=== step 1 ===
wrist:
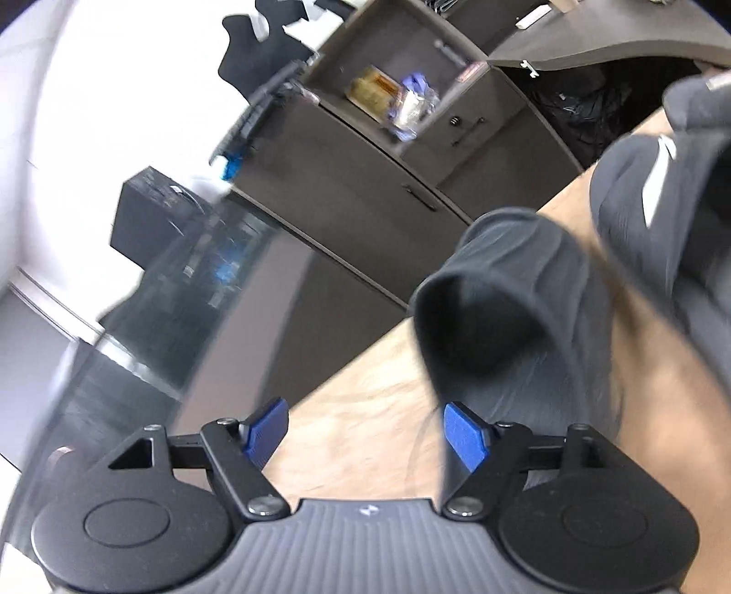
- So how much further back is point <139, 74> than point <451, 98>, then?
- approximately 164 mm
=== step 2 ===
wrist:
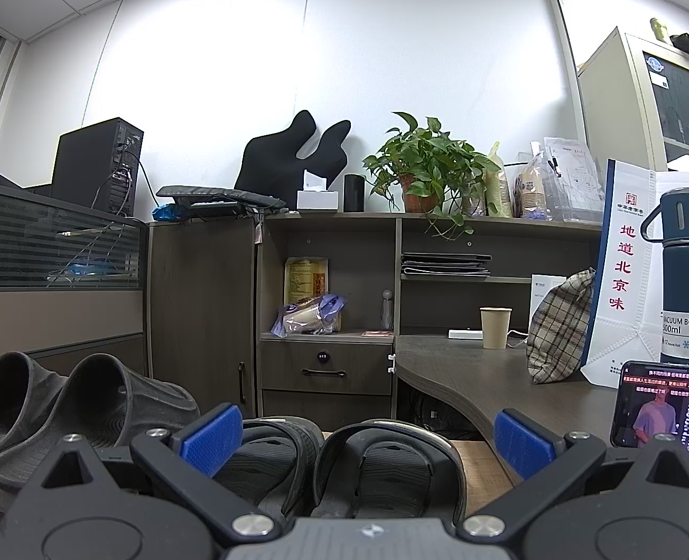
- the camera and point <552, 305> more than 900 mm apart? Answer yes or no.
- no
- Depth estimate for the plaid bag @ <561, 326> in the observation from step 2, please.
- approximately 524 mm
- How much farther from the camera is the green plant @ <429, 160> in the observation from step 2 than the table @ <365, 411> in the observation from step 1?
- 701 mm
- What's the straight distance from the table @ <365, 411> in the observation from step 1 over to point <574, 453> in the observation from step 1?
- approximately 307 mm
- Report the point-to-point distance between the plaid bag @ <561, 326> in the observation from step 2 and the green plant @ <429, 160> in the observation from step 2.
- approximately 685 mm
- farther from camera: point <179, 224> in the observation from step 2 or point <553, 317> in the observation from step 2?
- point <179, 224> in the observation from step 2
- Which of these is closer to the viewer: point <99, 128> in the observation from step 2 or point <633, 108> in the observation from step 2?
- point <633, 108> in the observation from step 2
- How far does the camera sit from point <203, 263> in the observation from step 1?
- approximately 802 mm
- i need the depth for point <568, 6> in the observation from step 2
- approximately 1348 mm
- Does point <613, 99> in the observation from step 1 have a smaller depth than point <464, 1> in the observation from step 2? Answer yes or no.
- yes
